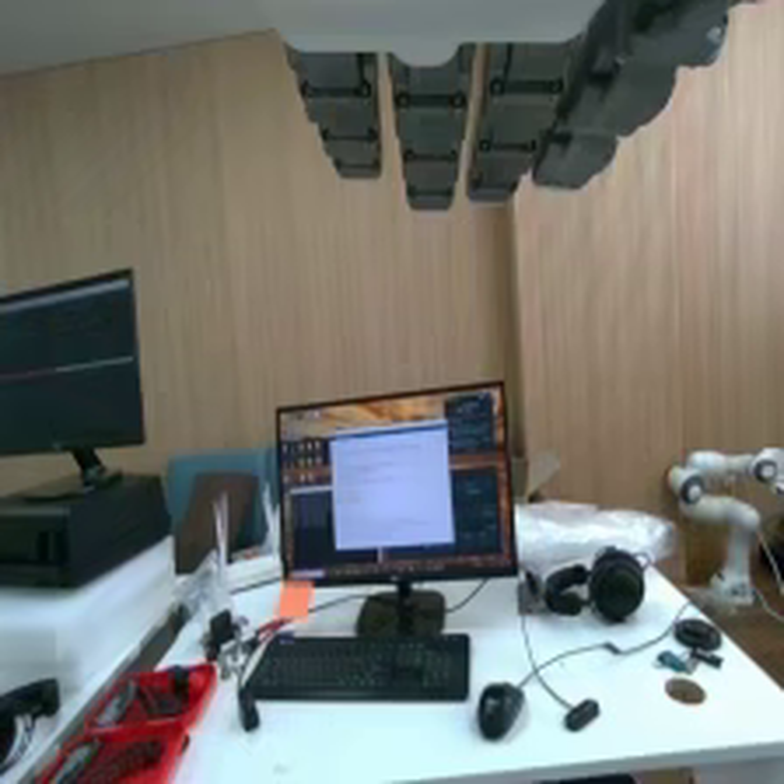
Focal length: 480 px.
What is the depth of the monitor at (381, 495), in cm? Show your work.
True size ≈ 51.7 cm
Endpoints: (281, 503), (508, 487)
Size in the image = √((508 - 281)² + (503 - 487)²) = 228 px
Distance = focal length × true size / size in the image = 480 × 51.7 / 228 = 108.8 cm
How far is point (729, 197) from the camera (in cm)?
257.6
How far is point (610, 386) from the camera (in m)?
2.507
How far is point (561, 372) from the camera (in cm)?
249.9
